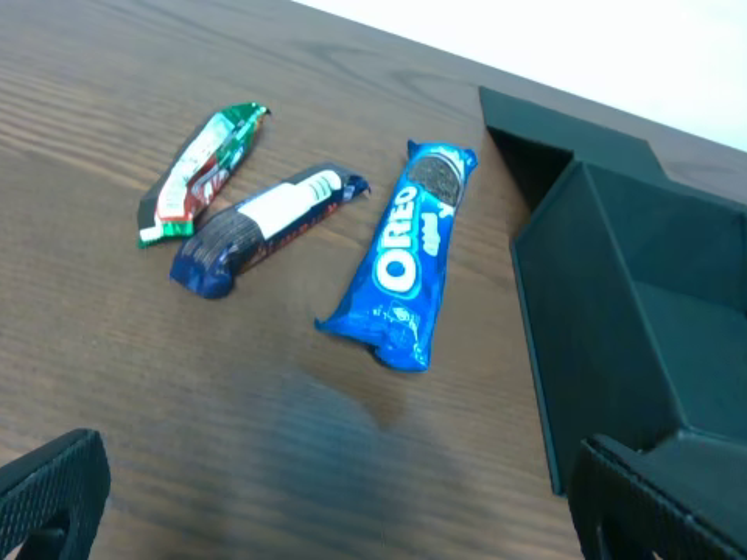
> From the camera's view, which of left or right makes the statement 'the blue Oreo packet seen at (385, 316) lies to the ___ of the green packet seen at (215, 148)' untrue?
Left.
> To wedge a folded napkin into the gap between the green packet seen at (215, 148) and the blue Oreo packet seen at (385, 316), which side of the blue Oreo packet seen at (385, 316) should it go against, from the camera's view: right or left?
Left.
